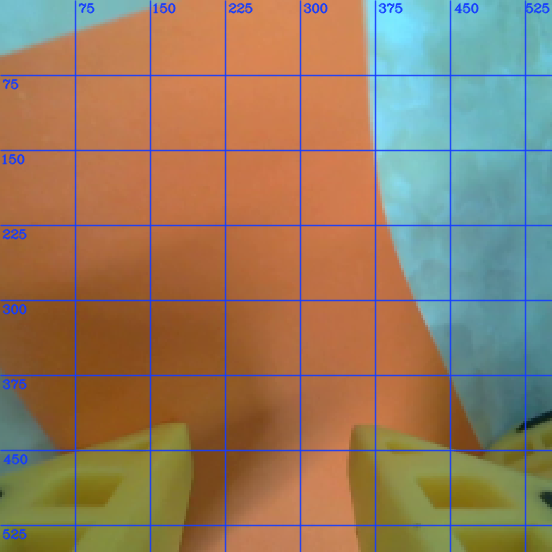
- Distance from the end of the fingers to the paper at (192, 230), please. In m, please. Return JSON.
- {"value_m": 0.048}
